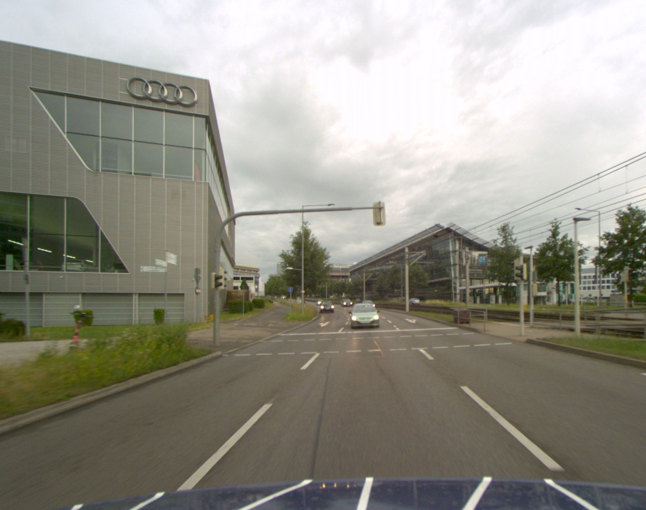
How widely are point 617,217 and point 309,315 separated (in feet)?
107

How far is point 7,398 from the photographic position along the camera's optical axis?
19.7 feet

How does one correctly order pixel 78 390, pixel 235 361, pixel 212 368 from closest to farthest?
pixel 78 390, pixel 212 368, pixel 235 361

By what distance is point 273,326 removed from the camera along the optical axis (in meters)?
24.6

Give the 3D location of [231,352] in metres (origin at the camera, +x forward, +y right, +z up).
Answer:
(12.86, -3.24, -3.58)

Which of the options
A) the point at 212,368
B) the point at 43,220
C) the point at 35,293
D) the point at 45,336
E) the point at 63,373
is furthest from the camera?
the point at 43,220

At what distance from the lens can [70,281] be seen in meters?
33.3

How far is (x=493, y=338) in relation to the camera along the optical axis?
12708 millimetres

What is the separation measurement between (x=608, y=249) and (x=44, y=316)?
173 ft

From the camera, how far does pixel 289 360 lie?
34.4 feet

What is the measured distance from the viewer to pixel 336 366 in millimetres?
9019

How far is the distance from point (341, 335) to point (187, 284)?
2197 centimetres

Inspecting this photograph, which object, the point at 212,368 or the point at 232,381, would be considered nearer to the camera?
the point at 232,381

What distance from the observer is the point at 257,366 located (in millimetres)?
9587

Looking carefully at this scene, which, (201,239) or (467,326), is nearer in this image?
(467,326)

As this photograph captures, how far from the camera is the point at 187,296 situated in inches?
1368

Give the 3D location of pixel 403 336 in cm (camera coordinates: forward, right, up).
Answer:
(1526, 376, -374)

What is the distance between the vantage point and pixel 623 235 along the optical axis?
31.7 m

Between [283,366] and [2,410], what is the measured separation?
5.44 m

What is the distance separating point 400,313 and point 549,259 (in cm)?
2180

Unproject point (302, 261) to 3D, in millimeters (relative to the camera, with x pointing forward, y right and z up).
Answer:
(38936, -1904, -903)

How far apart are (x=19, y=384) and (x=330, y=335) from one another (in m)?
12.2

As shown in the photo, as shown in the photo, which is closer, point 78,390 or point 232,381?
point 78,390
